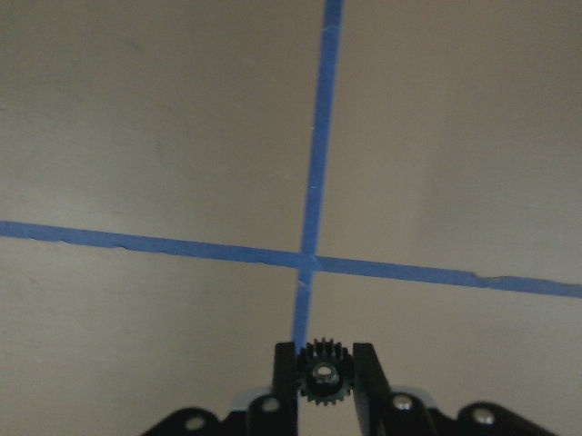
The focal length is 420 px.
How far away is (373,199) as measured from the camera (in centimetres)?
25.8

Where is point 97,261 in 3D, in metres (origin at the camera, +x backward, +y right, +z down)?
(-0.265, -0.122, 0.027)

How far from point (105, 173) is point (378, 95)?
0.168 m

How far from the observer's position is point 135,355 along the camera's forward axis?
0.922ft

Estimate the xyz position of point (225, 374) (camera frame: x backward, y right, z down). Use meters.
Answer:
(-0.285, -0.045, 0.106)

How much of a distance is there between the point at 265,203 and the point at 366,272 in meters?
0.078

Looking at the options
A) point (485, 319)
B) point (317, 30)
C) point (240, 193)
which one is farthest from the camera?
point (485, 319)

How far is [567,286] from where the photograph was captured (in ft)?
0.897

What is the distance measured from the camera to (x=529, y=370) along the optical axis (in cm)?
28.8

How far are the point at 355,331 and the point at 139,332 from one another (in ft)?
0.464

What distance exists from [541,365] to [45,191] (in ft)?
1.120

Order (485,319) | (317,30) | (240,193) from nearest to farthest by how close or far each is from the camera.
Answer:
(317,30) < (240,193) < (485,319)

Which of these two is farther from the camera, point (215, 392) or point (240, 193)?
point (215, 392)

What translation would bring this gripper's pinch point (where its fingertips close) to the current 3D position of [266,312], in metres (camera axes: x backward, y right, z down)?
(-0.115, -0.029, 0.003)

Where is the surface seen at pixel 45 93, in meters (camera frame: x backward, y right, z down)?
(-0.242, -0.142, -0.072)

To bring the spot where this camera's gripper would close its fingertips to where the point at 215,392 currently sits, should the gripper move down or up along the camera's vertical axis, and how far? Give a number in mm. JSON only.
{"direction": "down", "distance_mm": 62}

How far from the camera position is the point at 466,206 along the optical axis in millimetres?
260

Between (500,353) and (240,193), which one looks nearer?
(240,193)

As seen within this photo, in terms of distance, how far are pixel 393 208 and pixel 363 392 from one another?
147 mm

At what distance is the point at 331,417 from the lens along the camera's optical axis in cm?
29.4

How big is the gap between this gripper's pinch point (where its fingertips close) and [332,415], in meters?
0.156

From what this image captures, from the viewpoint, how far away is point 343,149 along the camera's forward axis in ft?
0.822

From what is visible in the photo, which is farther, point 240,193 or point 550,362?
point 550,362

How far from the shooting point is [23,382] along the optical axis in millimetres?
285

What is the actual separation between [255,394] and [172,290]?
0.301 ft

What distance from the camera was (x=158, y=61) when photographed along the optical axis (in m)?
0.238

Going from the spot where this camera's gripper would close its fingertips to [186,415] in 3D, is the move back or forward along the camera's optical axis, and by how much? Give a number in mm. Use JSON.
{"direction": "back", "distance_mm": 55}
